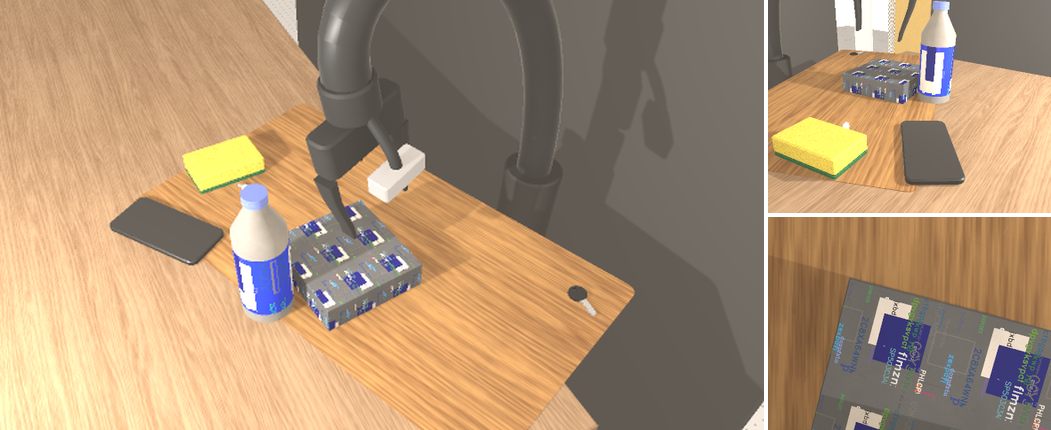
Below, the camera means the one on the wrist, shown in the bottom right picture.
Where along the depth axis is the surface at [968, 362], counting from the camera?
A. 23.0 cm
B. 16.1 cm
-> B.
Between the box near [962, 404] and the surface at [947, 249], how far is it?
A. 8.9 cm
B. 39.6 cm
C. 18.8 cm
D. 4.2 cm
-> A.
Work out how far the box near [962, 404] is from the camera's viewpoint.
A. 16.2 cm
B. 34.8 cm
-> A.
